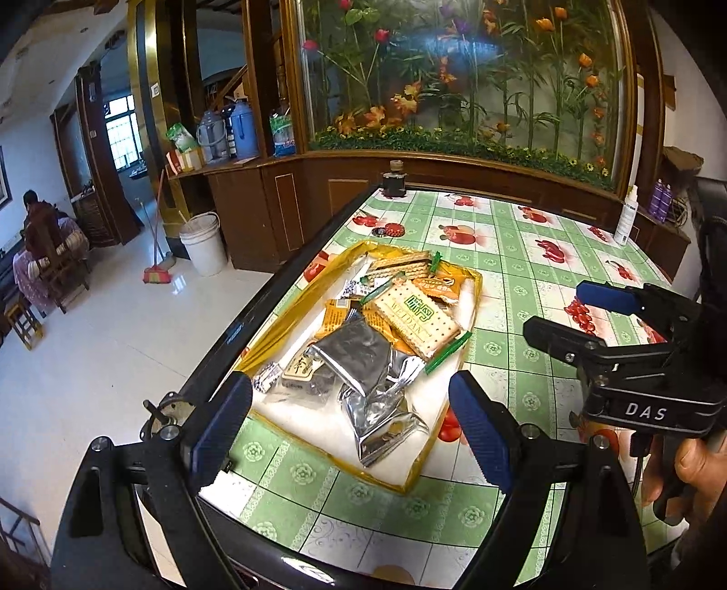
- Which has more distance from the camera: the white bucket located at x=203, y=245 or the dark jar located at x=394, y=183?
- The white bucket
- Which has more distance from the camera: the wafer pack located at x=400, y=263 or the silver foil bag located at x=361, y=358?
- The wafer pack
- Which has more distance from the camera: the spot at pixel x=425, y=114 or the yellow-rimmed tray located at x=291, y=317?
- The spot at pixel x=425, y=114
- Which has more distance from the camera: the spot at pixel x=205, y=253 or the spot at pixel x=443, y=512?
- The spot at pixel x=205, y=253
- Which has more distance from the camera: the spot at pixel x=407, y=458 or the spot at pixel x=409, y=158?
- The spot at pixel x=409, y=158
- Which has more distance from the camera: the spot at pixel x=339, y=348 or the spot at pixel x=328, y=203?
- The spot at pixel x=328, y=203
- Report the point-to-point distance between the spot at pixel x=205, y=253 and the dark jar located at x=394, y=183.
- 154.1 cm
